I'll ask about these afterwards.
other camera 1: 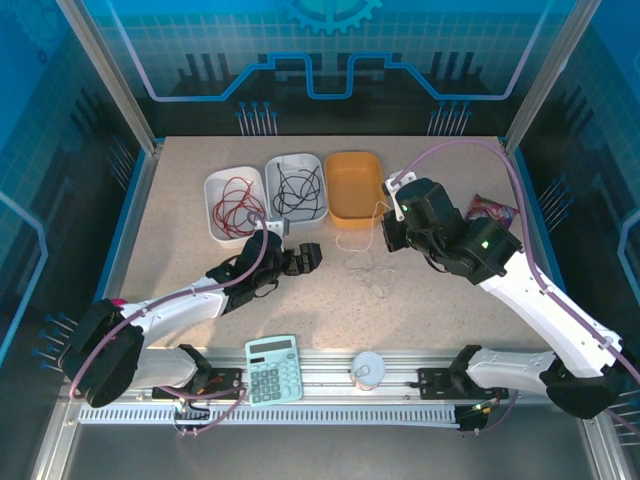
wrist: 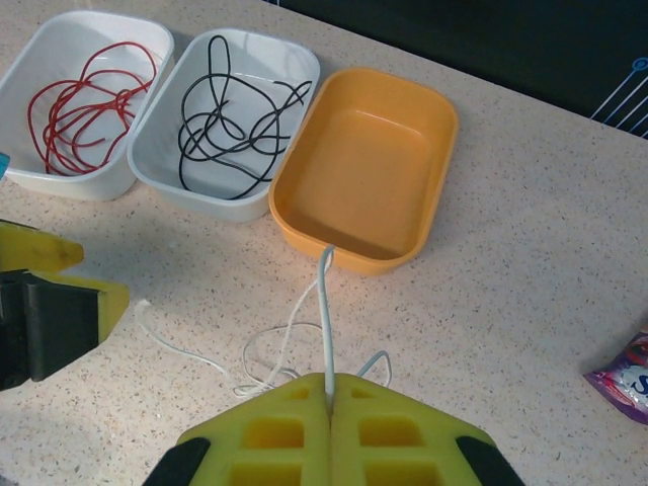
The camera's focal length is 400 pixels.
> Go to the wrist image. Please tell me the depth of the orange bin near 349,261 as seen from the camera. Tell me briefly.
Maybe 0.389 meters.
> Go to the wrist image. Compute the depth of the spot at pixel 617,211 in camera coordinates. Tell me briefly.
Somewhere near 0.492 meters.
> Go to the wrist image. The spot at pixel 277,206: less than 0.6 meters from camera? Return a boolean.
true
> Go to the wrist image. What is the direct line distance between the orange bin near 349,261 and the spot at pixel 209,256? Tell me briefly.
Roughly 0.157 meters.
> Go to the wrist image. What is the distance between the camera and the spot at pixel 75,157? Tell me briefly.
Estimated at 0.468 meters.
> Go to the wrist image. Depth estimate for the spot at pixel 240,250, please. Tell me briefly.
It's roughly 0.437 meters from the lens.
